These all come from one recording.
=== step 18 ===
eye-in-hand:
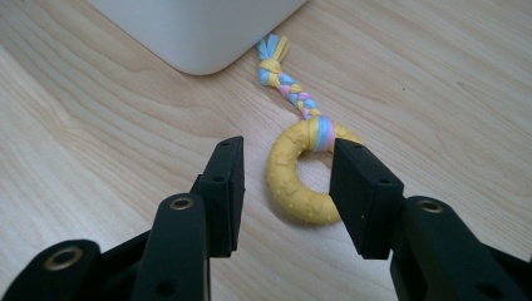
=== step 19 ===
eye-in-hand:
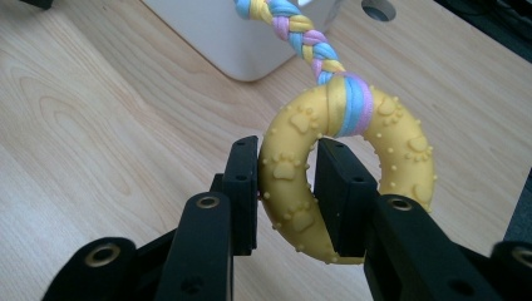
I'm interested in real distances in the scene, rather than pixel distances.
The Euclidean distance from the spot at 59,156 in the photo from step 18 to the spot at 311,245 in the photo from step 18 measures 176 millimeters.
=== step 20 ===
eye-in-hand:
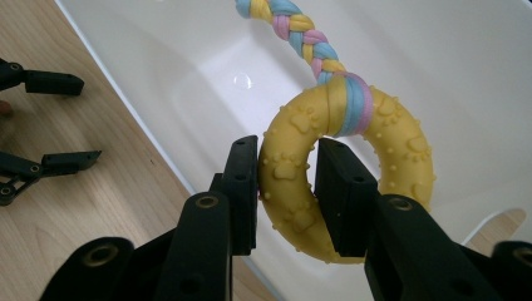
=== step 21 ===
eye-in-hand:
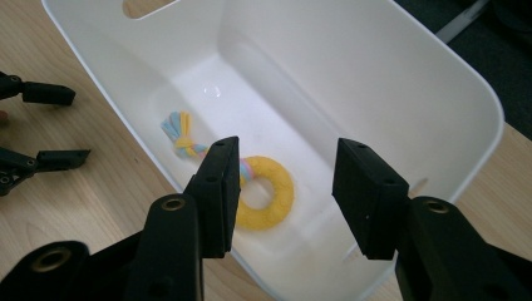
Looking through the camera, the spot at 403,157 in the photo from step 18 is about 202 millimeters away.
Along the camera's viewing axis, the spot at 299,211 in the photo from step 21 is 275 millimeters out.
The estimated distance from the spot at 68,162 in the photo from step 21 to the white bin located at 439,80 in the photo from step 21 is 321 millimeters.
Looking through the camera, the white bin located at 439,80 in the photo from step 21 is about 204 millimeters away.
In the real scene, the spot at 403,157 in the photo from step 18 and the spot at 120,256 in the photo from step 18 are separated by 196 millimeters, point to point.
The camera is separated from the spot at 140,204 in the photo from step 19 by 220 millimeters.
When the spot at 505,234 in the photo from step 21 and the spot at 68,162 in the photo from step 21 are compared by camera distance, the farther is the spot at 505,234 in the photo from step 21.
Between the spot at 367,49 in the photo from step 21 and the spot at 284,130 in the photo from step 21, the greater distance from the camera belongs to the spot at 284,130 in the photo from step 21.
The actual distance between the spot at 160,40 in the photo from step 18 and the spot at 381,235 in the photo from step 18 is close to 189 millimeters.
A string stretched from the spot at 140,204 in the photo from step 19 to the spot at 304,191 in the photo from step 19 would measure 173 millimeters.
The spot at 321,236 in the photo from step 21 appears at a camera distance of 268 millimeters.
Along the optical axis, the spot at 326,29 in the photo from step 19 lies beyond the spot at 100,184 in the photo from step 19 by 91 millimeters.
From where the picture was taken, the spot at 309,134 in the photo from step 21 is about 303 millimeters away.
